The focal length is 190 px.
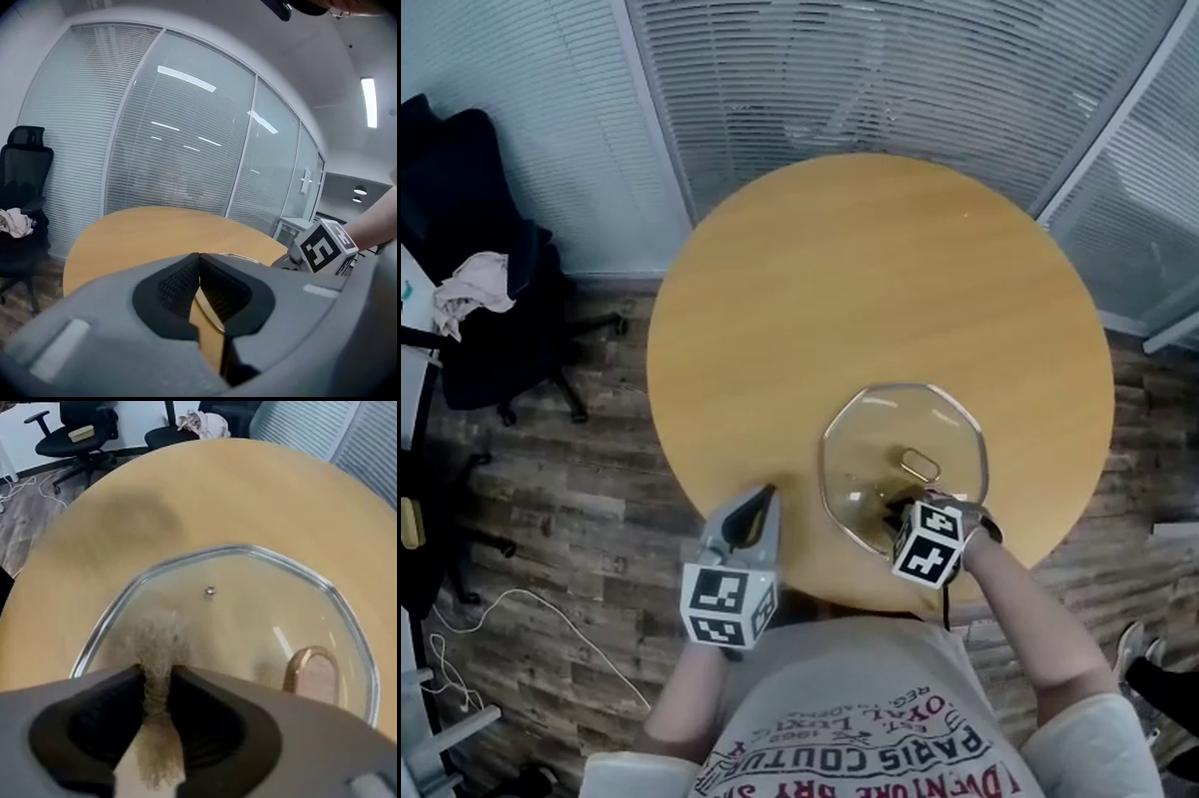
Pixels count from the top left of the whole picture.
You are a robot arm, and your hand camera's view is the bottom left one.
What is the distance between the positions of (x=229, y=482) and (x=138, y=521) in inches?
6.77

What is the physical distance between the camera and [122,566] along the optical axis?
0.587ft

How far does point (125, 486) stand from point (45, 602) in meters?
0.197

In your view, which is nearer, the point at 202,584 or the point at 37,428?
the point at 202,584

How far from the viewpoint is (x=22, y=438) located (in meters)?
0.815

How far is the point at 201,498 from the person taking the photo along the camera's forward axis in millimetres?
244

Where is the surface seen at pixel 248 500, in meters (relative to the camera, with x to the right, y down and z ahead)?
(0.080, -0.147, 0.263)

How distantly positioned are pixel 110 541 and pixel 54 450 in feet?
4.094

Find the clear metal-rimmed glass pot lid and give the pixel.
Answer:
[259,599]

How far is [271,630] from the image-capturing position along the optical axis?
0.597ft

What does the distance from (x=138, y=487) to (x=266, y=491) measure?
0.211m

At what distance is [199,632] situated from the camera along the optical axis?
16.7 centimetres

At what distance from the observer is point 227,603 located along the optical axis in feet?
0.602

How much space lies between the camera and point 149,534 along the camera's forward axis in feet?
0.662

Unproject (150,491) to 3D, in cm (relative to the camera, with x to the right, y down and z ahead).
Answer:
(-6.4, -15.4, 23.4)

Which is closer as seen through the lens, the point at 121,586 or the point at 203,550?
the point at 121,586

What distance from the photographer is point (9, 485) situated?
3.454ft
